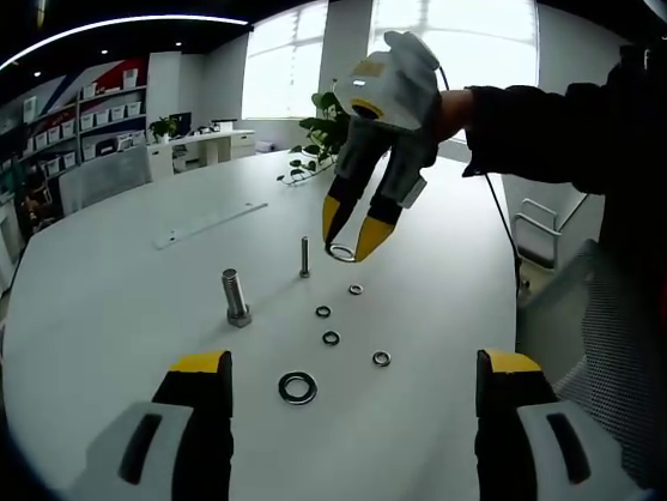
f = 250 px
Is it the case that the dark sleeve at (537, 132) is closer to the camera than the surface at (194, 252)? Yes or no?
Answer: yes
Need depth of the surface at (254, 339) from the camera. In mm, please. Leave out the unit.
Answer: 255
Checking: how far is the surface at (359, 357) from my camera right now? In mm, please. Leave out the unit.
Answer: 245
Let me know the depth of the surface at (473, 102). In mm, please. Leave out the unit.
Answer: 201
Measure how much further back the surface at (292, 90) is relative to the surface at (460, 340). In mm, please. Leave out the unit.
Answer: 2405
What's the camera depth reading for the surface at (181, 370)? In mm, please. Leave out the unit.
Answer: 80
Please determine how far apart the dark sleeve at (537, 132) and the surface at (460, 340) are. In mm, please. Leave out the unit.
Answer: 260
